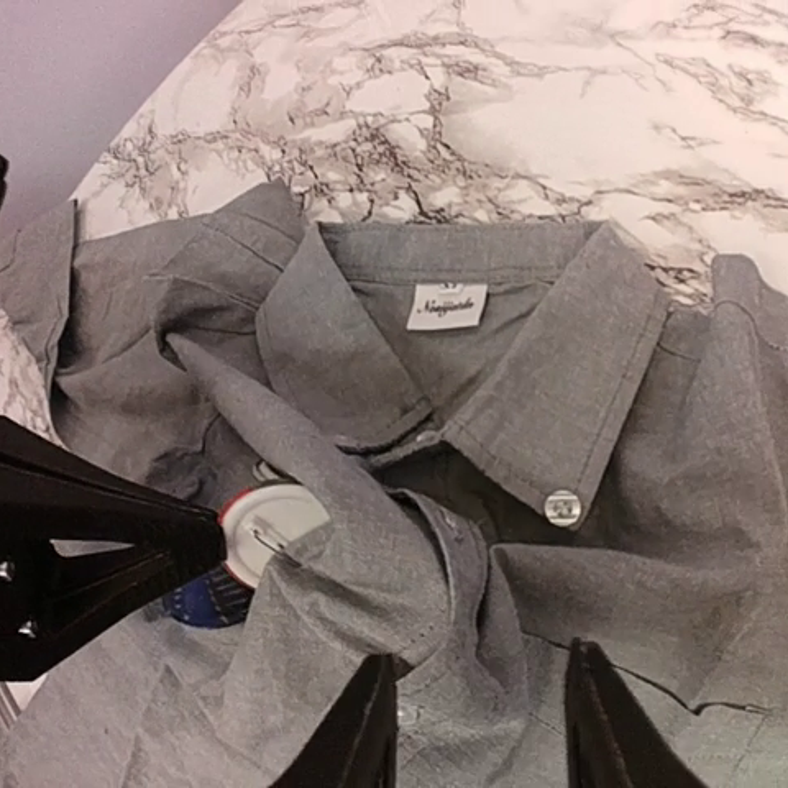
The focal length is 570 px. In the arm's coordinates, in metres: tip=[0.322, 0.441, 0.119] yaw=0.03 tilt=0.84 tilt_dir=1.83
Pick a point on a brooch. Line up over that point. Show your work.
Brooch: at (273, 529)
Spot straight below the gripper: (526, 646)
Gap right in the picture: about -0.067 m
Gap up in the picture: about 0.032 m
Picture right, in the arm's axes = (cos(yaw), sin(yaw)) = (cos(0.03), sin(0.03)) = (1.000, 0.030)
Picture up, in the arm's axes = (-sin(yaw), cos(yaw)) = (-0.030, 1.000)
Move = gap right * picture right + gap up * picture up = -0.067 * (1.000, 0.030) + 0.032 * (-0.030, 1.000) = (-0.068, 0.030) m
New position = tip + move = (0.322, 0.441) + (-0.068, 0.030) = (0.254, 0.471) m
Length of the move = sqrt((-0.068)^2 + 0.030^2) = 0.074 m
Lined up before moving (within 0.02 m)? 0.074 >= 0.02, so no
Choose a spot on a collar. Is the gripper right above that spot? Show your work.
Collar: at (499, 386)
Spot straight below the gripper: (526, 646)
Gap right in the picture: about -0.009 m
Gap up in the picture: about 0.082 m
Picture right, in the arm's axes = (cos(yaw), sin(yaw)) = (cos(0.03), sin(0.03)) = (1.000, 0.030)
Picture up, in the arm's axes = (-sin(yaw), cos(yaw)) = (-0.030, 1.000)
Move = gap right * picture right + gap up * picture up = -0.009 * (1.000, 0.030) + 0.082 * (-0.030, 1.000) = (-0.011, 0.082) m
New position = tip + move = (0.322, 0.441) + (-0.011, 0.082) = (0.311, 0.523) m
Length of the move = sqrt((-0.011)^2 + 0.082^2) = 0.083 m
Lined up (within 0.02 m)? 0.083 >= 0.02, so no
